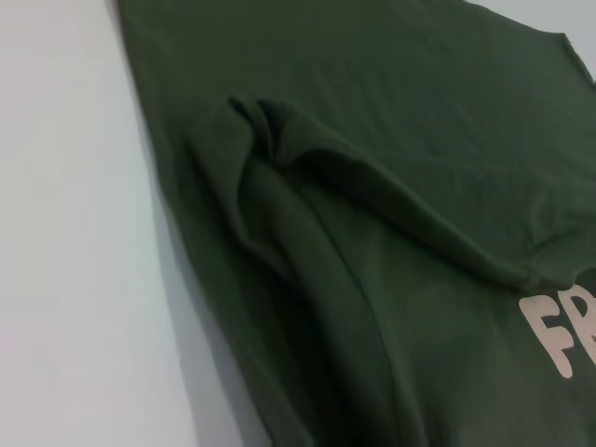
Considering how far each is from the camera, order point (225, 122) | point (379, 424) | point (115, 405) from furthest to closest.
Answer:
point (225, 122) → point (379, 424) → point (115, 405)

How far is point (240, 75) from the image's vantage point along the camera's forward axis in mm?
303

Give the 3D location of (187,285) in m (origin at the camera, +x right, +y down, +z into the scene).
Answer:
(-0.039, 0.022, 0.216)

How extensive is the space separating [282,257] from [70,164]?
0.300 ft

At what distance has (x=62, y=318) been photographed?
0.19 meters

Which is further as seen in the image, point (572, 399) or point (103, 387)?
point (572, 399)

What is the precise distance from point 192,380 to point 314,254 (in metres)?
0.07

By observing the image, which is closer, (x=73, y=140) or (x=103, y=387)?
(x=103, y=387)

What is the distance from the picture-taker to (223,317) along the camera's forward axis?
214mm

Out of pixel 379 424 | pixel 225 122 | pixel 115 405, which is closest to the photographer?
pixel 115 405

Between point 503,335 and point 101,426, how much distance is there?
194 millimetres

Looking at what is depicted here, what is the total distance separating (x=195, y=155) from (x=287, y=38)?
0.446ft

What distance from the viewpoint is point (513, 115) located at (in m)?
0.45

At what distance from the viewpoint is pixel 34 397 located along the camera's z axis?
0.553 feet

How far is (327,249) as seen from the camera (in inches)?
9.67

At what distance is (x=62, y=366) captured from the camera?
178 mm

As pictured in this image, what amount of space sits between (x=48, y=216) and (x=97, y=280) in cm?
3.0

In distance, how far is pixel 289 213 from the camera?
24.8 centimetres

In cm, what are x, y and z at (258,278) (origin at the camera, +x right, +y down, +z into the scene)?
(-1.3, 2.1, 23.2)

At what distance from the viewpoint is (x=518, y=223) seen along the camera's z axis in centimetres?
35.4

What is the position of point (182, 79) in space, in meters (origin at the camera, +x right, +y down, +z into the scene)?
(-0.053, -0.072, 0.277)

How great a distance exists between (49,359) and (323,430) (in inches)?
3.83

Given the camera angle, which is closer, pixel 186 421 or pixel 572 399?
pixel 186 421
